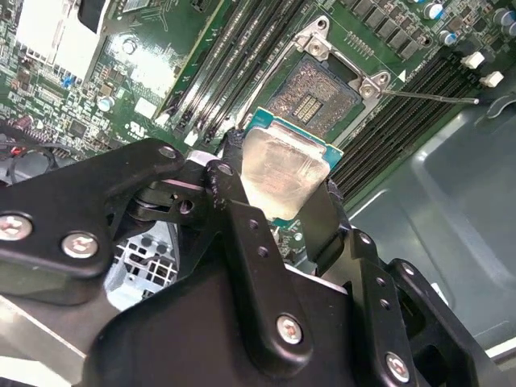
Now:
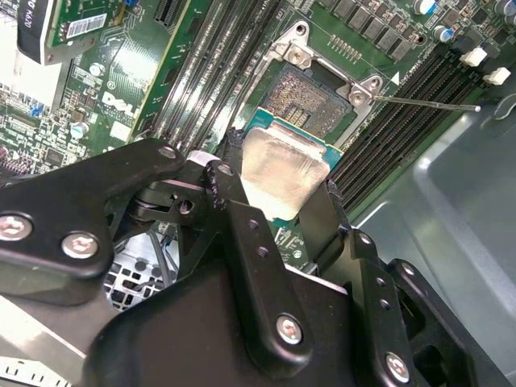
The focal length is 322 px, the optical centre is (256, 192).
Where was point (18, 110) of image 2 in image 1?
[49, 81]
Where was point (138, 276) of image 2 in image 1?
[144, 251]
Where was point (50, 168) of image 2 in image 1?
[72, 140]
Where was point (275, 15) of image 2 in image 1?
[300, 9]
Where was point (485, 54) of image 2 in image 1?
[483, 58]
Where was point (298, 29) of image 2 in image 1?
[319, 24]
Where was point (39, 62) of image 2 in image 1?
[95, 32]
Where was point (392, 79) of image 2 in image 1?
[399, 76]
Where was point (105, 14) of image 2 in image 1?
out of view
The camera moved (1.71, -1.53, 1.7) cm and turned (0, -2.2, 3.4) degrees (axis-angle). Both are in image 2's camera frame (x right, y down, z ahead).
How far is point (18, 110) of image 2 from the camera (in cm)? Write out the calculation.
Same point in image 1: (49, 81)
Lens distortion: small
Without the rotation = (49, 81) rotated by (0, 2.2, -3.4) degrees = (60, 95)
Parallax in x = 60 - 18 = 42 px
Pixels from centre = 60 - 256 = -196 px
Depth = (focal length · move right - pixels from centre · move ahead) / parallax = (322 · 1.71 - (-196) · 1.7) / 42 = (550.62 - (-333.2)) / 42 = 883.82 / 42 = 21.0 cm
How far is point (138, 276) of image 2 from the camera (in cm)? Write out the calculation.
Same point in image 1: (144, 251)
Lens distortion: small
Without the rotation = (144, 251) rotated by (0, 2.2, -3.4) degrees = (161, 256)
Parallax in x = 161 - 138 = 23 px
Pixels from centre = 161 - 256 = -95 px
Depth = (focal length · move right - pixels from centre · move ahead) / parallax = (322 · 1.71 - (-95) · 1.7) / 23 = (550.62 - (-161.5)) / 23 = 712.12 / 23 = 31.0 cm
